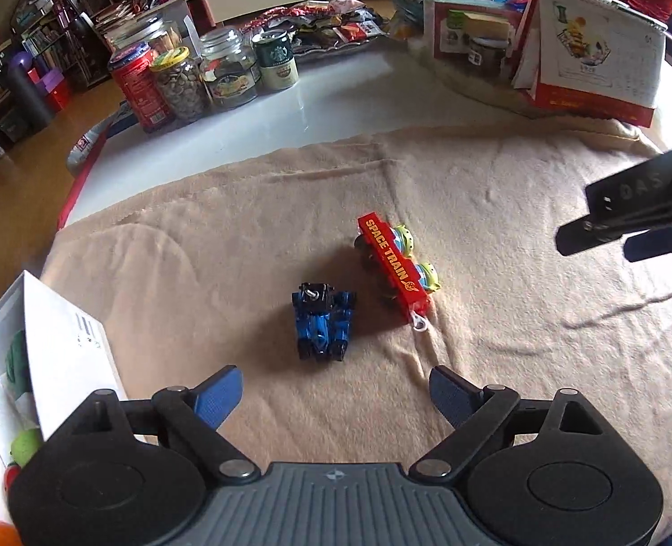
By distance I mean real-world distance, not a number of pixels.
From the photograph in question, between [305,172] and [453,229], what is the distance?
0.17 meters

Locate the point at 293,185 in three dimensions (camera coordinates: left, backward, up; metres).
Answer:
(0.045, -0.349, 0.094)

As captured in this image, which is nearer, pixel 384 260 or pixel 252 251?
pixel 384 260

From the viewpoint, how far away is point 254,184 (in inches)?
14.12

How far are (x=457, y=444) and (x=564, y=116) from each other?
0.47 m

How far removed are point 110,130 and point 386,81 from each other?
0.53 m

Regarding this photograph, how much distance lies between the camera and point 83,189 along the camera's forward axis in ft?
1.47

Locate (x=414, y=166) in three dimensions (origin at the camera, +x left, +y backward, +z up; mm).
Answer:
(-84, -341, 115)

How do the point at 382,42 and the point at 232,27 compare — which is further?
the point at 382,42

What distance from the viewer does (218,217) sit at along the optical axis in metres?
0.34

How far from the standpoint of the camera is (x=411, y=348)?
247 mm

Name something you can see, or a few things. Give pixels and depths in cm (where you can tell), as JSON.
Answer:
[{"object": "blue toy car", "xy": [322, 323], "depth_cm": 23.2}, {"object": "calendar", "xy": [592, 49]}, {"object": "white box", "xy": [61, 341], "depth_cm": 19.9}, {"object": "beige cloth", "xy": [479, 197], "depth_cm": 31.2}]

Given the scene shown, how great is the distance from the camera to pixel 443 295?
26.3cm

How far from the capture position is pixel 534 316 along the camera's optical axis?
0.24 m

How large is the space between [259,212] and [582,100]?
1.431 feet

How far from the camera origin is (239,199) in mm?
351

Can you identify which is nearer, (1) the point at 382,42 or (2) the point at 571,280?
(2) the point at 571,280

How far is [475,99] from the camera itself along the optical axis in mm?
409
